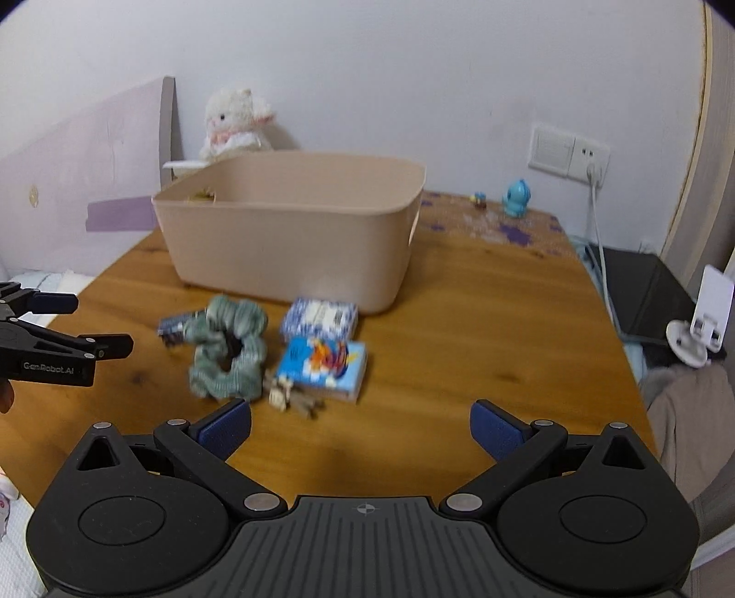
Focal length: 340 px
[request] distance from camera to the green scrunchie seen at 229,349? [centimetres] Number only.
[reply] 28
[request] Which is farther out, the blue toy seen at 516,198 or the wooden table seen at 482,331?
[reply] blue toy
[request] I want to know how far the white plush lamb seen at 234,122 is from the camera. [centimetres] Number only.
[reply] 53
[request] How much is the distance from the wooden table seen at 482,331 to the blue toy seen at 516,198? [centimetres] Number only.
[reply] 36
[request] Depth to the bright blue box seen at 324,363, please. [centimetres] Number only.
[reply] 27
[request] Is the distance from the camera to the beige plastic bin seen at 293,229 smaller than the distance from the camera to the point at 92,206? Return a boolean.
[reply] True
